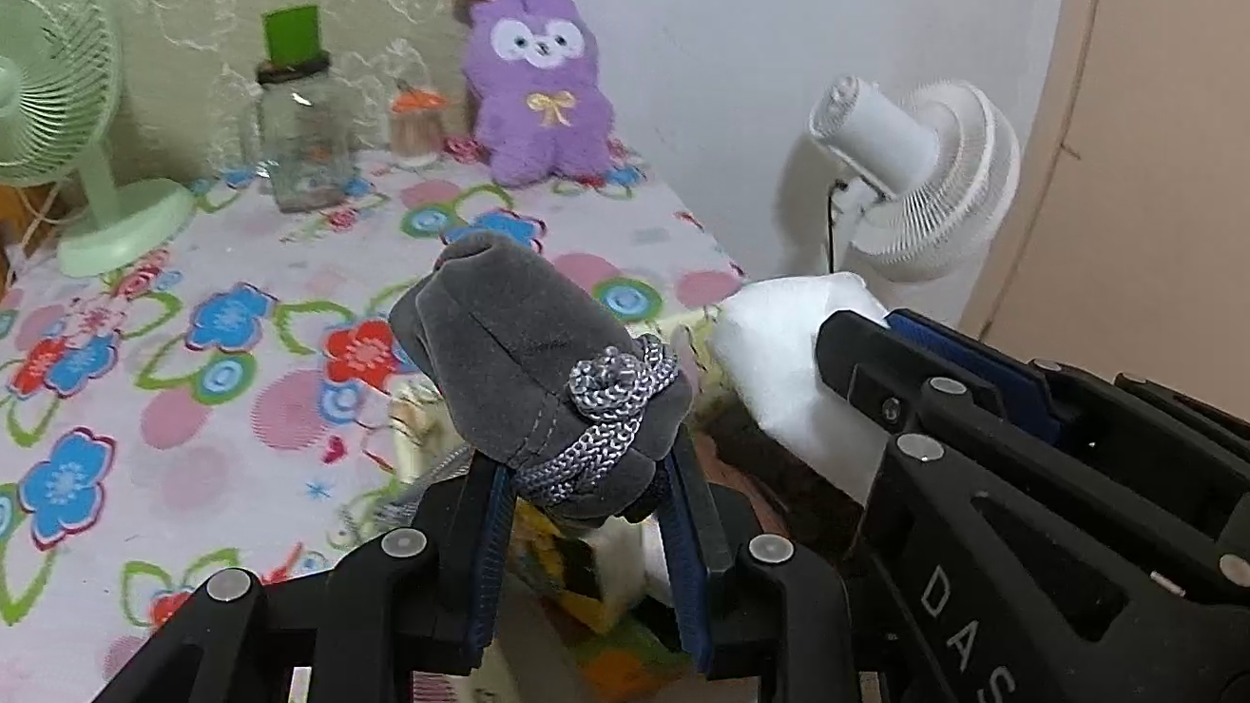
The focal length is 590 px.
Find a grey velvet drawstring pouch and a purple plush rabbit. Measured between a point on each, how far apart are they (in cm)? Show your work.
Grey velvet drawstring pouch: pixel (546, 384), depth ~ 9.1 cm
Purple plush rabbit: pixel (529, 58), depth ~ 53.0 cm
Gap in the image plane ~ 23.5 cm
Depth gap = 53.0 - 9.1 = 43.9 cm
Total distance = sqrt(gap in the image plane**2 + depth gap**2) = sqrt(23.5**2 + 43.9**2) = 49.8 cm
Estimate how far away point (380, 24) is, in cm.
56.3
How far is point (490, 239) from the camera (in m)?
0.100
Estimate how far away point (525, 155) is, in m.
0.535
